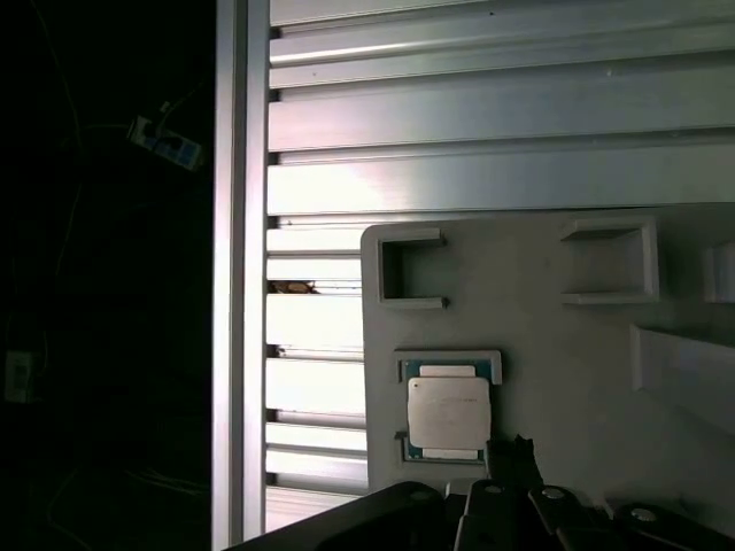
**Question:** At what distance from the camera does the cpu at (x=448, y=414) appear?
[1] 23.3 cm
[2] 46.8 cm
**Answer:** [1]

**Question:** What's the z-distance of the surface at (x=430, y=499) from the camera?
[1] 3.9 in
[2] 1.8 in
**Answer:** [1]

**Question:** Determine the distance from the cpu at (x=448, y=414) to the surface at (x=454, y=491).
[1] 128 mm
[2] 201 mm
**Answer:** [1]

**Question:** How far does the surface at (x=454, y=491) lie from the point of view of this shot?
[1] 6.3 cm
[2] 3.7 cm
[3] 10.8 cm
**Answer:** [3]

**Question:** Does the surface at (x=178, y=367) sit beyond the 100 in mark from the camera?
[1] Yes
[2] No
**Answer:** [2]

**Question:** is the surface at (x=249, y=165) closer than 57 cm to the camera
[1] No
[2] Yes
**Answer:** [2]

